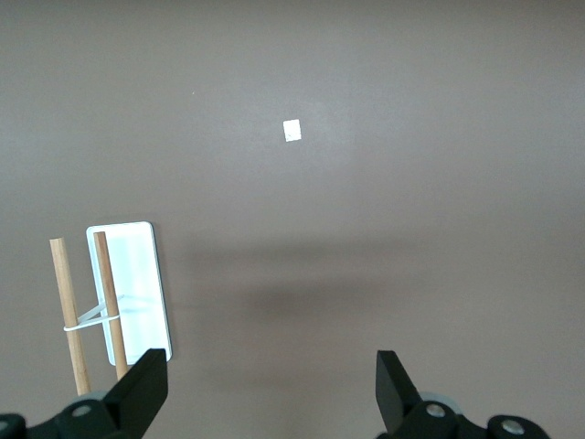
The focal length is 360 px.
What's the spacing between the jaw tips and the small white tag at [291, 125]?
432 millimetres
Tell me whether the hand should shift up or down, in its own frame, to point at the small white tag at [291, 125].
up
